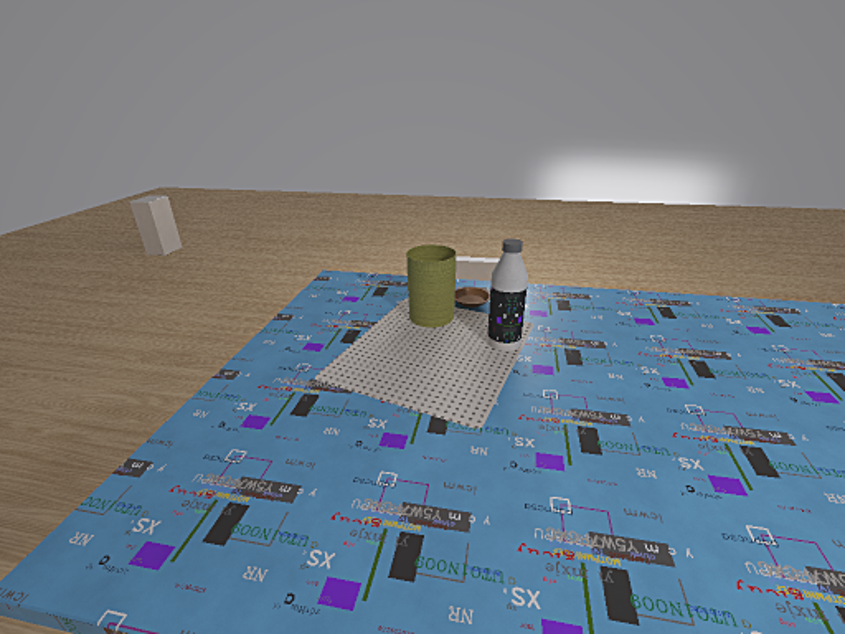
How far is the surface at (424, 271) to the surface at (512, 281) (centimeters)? 15.5 cm
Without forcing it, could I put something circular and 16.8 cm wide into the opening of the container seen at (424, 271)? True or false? false
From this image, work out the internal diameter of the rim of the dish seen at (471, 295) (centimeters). 7.2 cm
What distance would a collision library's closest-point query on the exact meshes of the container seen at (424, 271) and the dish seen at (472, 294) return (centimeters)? 1.9 cm
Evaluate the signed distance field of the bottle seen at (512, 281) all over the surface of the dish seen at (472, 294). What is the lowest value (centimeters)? 9.2 cm
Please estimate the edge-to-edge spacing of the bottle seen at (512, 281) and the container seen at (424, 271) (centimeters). 8.1 cm
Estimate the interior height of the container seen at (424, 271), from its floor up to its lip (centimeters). 12.4 cm
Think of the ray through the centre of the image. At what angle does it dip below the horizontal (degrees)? 28 degrees
